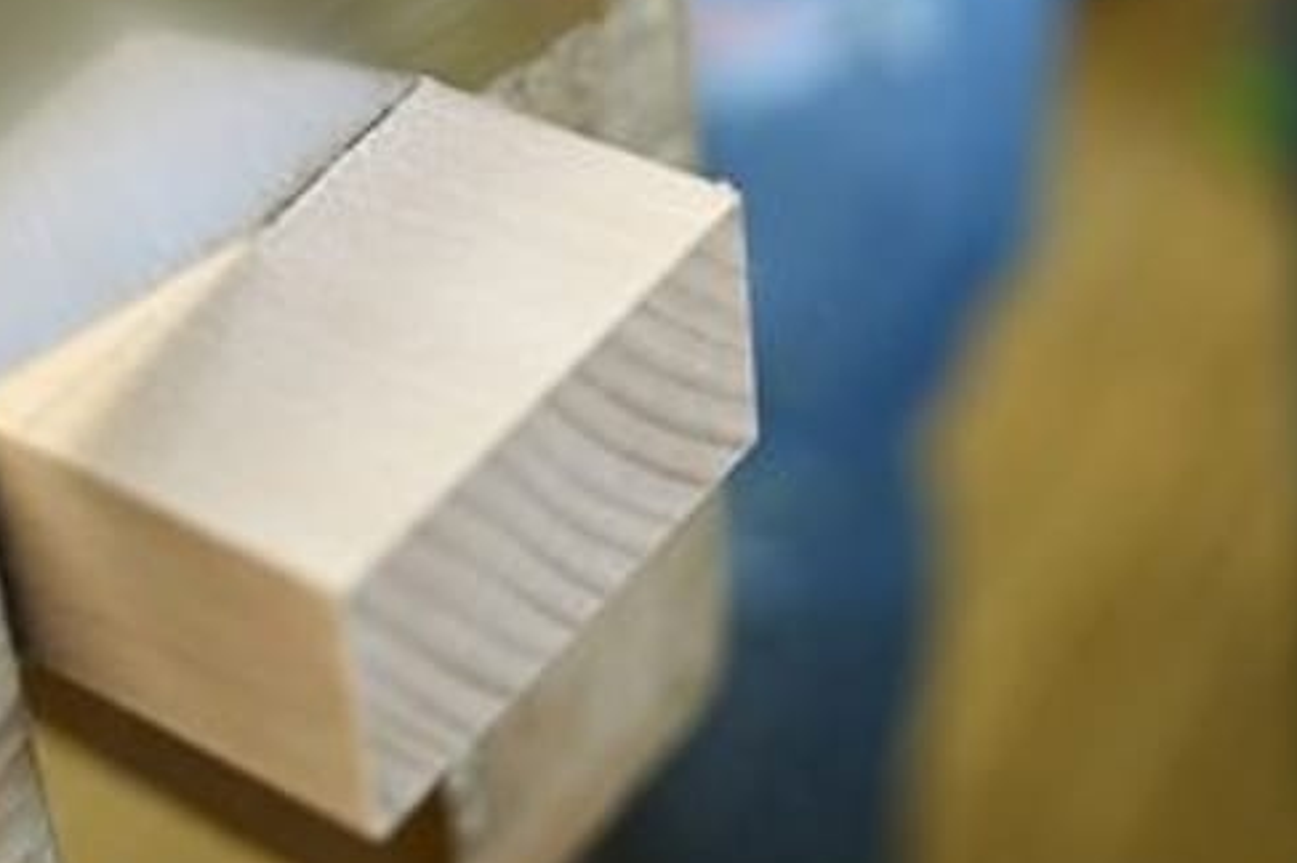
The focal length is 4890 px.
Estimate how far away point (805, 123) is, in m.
0.893
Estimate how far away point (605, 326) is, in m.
0.528
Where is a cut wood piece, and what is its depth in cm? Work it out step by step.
Position in the image: (374, 448)
Edge pixels: (46, 667), (731, 201)
Apparent size = sqrt((731 - 46)**2 + (667 - 201)**2) = 828 px
Physical size ~ 8.9 cm
Depth = focal length * physical size / apparent size = 4890 * 8.9 / 828 = 52.6 cm
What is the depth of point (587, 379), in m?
0.529
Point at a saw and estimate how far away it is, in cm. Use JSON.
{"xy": [30, 57], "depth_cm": 51.5}
